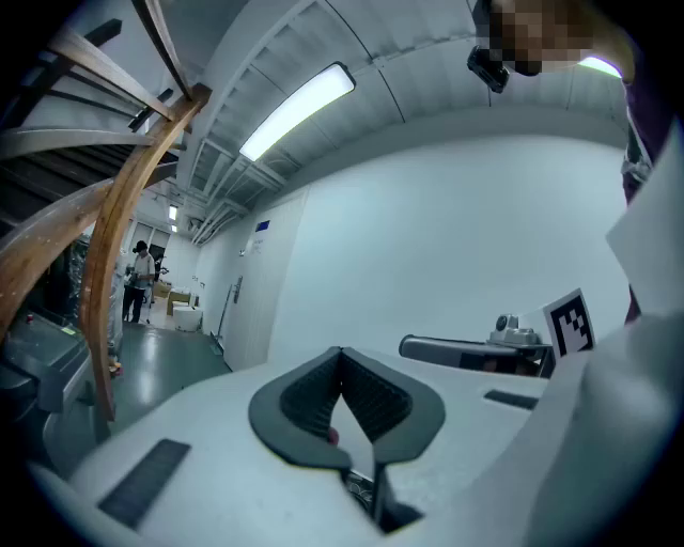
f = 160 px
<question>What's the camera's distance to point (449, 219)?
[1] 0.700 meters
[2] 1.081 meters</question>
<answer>1</answer>
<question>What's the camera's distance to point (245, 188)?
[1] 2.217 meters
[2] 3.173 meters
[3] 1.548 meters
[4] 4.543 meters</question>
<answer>1</answer>
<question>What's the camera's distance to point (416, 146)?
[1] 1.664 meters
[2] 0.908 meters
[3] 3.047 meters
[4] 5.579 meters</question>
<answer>2</answer>
